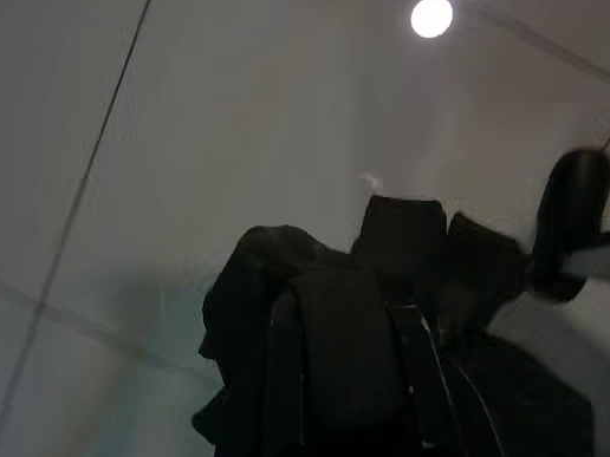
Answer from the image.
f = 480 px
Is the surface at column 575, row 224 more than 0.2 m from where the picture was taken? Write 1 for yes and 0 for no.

1

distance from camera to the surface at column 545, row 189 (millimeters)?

approximately 556 mm

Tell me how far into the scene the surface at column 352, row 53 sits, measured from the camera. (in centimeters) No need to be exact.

approximately 53 cm

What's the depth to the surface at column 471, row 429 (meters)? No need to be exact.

approximately 0.07 m

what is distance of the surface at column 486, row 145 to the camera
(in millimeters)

approximately 539 mm

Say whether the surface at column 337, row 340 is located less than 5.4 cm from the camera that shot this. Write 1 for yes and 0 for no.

0

